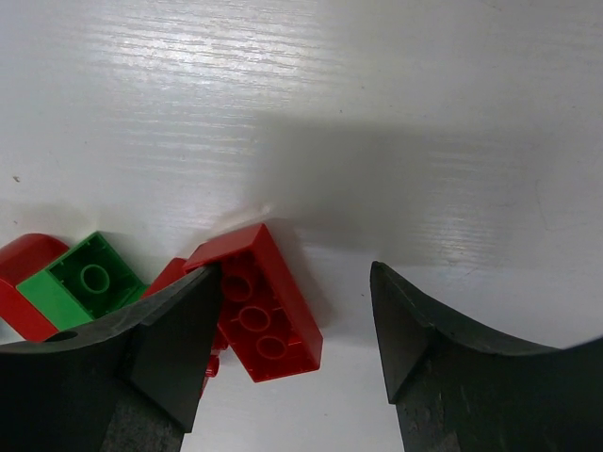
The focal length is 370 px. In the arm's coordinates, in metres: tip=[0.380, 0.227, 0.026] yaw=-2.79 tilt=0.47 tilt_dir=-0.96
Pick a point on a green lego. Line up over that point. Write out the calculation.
Green lego: pixel (89, 282)
Spot straight below the gripper: (299, 257)
Error right in the image ≈ -0.087 m
Error up in the image ≈ -0.008 m
Image right, in the arm's axes = (cos(yaw), sin(yaw)) = (cos(-2.79), sin(-2.79)) = (-0.939, -0.344)
Image up, in the arm's axes = (-sin(yaw), cos(yaw)) = (0.344, -0.939)
Move = error right · image right + error up · image up = -0.087 · (-0.939, -0.344) + (-0.008) · (0.344, -0.939) = (0.079, 0.037) m
Goal = tip + move = (0.380, 0.227) + (0.079, 0.037) = (0.459, 0.264) m
Distance to move = √(0.079² + 0.037²) = 0.087 m
Lined up before moving (within 0.02 m)? 0.087 ≥ 0.02, so no
